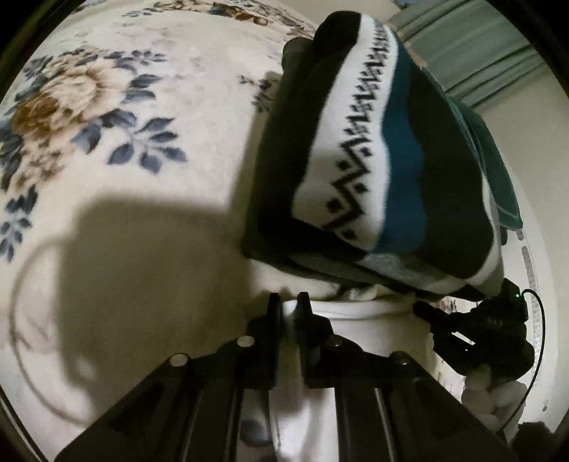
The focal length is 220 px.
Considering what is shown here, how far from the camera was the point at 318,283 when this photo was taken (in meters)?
0.160

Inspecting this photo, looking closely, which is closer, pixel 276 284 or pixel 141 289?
pixel 141 289

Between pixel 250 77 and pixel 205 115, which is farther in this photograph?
pixel 250 77

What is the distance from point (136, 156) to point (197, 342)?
4.73 inches

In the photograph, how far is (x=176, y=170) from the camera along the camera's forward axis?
0.124 meters

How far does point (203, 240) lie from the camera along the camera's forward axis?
0.407 ft

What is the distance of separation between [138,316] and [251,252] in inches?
3.13

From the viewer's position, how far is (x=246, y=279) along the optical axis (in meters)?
0.132

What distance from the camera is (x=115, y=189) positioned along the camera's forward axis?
0.095 meters

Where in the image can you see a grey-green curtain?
[480,46]

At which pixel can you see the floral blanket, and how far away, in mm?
(142, 117), 114 mm

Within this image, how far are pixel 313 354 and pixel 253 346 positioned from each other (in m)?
0.024

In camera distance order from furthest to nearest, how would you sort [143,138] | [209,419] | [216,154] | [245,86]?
[245,86]
[216,154]
[143,138]
[209,419]

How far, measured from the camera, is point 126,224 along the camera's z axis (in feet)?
0.314

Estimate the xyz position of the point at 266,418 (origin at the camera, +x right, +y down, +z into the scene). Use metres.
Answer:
(-0.013, 0.101, 0.094)

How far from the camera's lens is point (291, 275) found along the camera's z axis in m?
0.149

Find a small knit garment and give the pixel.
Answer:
(377, 171)

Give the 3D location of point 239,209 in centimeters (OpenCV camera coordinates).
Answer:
(-3.4, -2.2, 14.6)

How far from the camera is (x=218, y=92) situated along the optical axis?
167 millimetres

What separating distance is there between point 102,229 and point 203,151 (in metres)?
0.090
